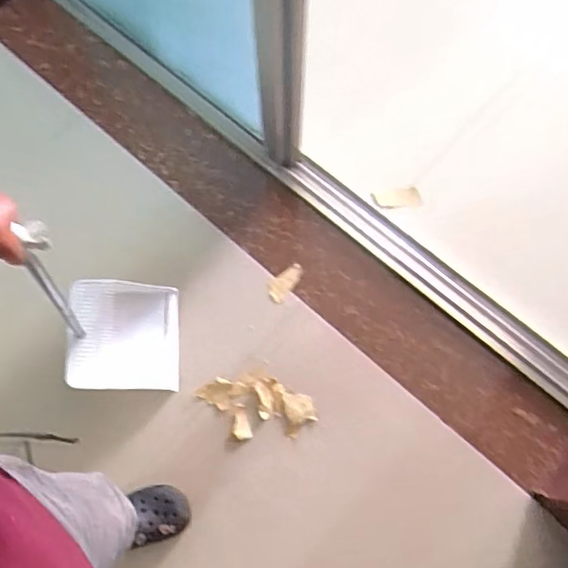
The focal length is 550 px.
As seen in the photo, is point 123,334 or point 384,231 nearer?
point 123,334

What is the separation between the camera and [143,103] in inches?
56.66

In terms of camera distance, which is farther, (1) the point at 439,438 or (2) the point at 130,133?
(2) the point at 130,133

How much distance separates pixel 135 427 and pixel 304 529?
426mm

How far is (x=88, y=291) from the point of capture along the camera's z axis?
1.174 metres

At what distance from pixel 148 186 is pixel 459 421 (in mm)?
922

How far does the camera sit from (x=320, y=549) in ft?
3.908

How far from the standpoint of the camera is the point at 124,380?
1157mm

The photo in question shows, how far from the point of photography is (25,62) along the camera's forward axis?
1446mm

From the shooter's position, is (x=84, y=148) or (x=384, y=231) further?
(x=84, y=148)

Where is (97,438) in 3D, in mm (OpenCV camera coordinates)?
(-380, 315, 1129)

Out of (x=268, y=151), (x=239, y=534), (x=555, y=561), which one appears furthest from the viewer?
(x=268, y=151)

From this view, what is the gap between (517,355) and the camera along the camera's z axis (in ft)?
4.003

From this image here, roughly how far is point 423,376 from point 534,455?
0.270 meters

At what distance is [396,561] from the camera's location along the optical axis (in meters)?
1.172

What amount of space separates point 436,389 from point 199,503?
56.7cm

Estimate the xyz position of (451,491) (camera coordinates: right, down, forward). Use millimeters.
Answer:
(351, 433, 1158)

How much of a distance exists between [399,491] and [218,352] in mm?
495

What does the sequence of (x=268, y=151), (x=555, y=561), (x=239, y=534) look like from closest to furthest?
(x=555, y=561) → (x=239, y=534) → (x=268, y=151)

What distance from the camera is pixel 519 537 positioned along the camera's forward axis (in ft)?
3.621

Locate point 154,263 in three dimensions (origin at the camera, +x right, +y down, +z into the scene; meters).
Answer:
(-0.324, -0.050, 1.392)

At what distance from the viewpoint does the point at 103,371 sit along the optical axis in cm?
113.7

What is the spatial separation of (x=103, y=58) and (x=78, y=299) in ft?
2.231
